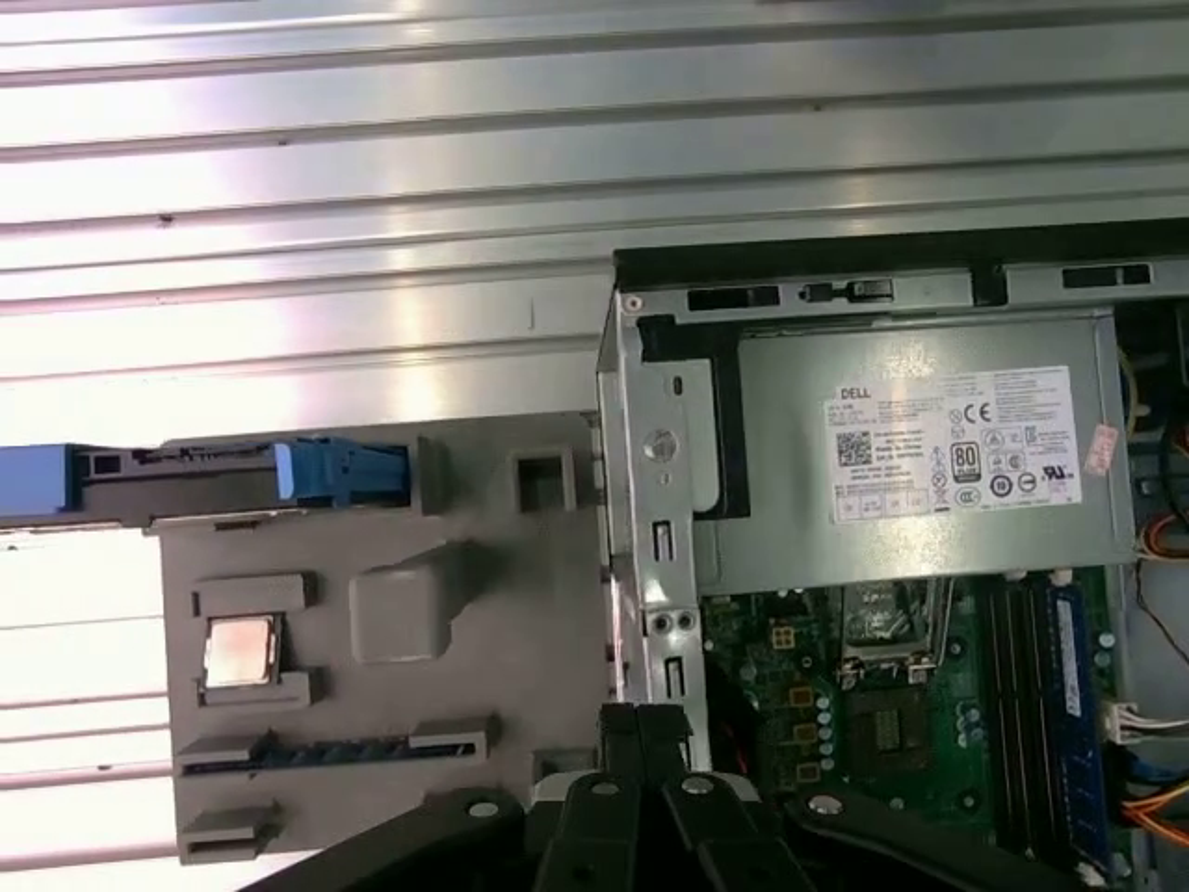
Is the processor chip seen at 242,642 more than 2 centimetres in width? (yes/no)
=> Yes
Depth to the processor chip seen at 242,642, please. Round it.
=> 35 centimetres
